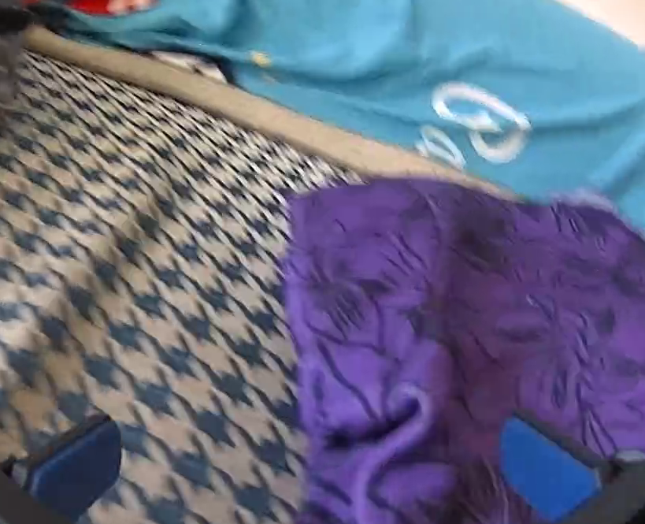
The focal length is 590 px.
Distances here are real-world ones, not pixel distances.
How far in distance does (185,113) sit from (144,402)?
246mm

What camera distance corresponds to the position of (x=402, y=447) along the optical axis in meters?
0.169

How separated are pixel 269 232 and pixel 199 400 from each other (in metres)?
0.123

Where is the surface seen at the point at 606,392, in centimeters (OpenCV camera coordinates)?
(12.8, 5.7, 23.6)

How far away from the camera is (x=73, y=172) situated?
0.303 metres

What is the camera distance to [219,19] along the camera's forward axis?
0.414m

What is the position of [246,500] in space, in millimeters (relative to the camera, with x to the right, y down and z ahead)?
(-27, 84, 194)

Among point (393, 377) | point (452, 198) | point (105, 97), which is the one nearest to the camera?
point (393, 377)

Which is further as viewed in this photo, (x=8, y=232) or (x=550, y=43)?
(x=550, y=43)

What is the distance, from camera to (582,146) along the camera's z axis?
1.382ft

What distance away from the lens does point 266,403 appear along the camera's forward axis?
233 mm

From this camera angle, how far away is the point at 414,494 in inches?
6.35

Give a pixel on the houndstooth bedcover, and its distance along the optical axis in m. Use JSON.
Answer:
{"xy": [23, 292], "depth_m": 0.226}

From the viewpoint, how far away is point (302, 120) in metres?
0.419

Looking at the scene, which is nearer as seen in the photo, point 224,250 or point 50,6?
point 224,250

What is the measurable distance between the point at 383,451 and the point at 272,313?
11.8 cm

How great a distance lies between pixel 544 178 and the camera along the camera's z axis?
433mm

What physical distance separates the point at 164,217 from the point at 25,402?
0.450ft

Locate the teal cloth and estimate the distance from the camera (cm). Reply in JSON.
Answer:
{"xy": [377, 32], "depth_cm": 41.2}
